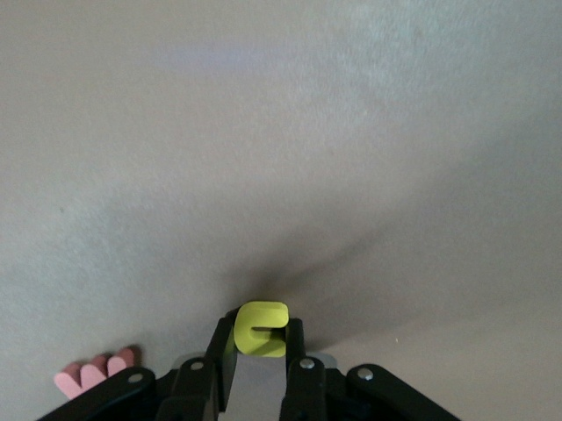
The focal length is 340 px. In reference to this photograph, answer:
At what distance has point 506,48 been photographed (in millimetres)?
136

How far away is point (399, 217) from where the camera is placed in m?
0.149

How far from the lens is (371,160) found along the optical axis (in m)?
0.145

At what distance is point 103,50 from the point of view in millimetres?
141

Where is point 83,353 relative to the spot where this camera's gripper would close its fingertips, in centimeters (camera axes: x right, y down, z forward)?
(-8.6, 0.9, 0.1)

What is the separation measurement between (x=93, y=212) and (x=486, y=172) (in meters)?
0.174

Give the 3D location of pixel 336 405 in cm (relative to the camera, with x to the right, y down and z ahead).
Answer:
(1.7, 6.1, 10.6)

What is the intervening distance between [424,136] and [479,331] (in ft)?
0.307

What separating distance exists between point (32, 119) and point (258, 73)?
10.1cm

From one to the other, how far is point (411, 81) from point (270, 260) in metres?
0.097

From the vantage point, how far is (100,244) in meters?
0.155

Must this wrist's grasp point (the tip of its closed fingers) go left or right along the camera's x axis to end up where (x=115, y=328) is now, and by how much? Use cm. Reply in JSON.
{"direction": "left", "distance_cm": 6.9}

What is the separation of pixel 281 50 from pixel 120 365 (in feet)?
0.517

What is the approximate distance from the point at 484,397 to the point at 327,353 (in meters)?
0.078

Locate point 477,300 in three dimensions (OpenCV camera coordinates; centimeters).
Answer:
(8.9, 4.0, 15.4)

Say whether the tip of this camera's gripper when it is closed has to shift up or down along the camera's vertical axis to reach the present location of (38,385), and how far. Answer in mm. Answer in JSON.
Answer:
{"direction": "down", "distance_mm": 27}

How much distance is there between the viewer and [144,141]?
147 mm

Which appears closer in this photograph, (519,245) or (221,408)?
(221,408)

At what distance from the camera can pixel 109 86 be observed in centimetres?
14.4

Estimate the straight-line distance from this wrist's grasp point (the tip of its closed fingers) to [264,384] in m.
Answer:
0.024

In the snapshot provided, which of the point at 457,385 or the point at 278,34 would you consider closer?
the point at 278,34

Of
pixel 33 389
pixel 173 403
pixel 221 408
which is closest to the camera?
pixel 173 403

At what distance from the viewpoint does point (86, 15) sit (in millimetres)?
139

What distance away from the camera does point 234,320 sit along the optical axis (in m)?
0.159

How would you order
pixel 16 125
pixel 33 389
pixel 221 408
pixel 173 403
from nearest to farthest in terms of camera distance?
pixel 173 403 < pixel 221 408 < pixel 16 125 < pixel 33 389

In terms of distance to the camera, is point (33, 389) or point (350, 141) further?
point (33, 389)

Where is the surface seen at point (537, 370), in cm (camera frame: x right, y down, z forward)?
(12.0, 7.5, 15.8)
